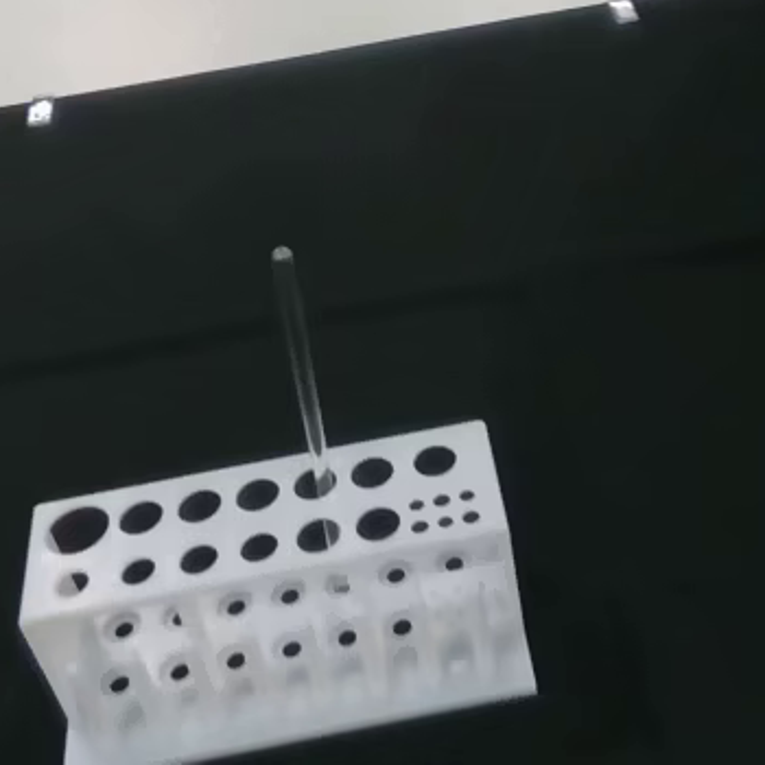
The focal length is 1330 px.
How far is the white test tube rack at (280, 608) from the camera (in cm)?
61.6
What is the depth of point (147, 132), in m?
1.079
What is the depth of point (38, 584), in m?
0.628
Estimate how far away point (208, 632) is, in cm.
63.9
